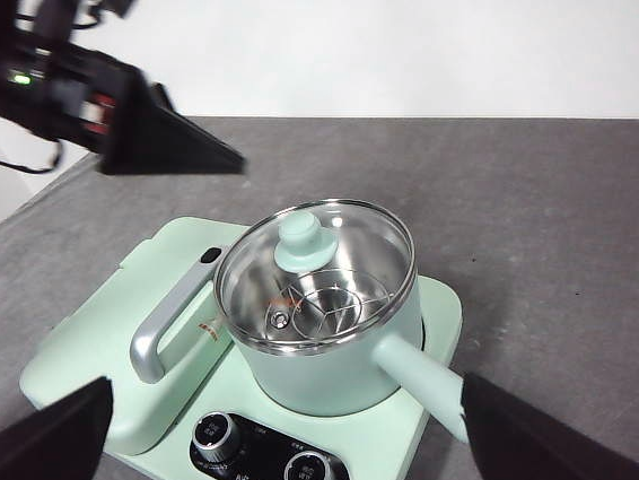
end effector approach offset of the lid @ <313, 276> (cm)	25.8
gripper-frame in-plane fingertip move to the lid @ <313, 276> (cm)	2.0 right, 7.4 down
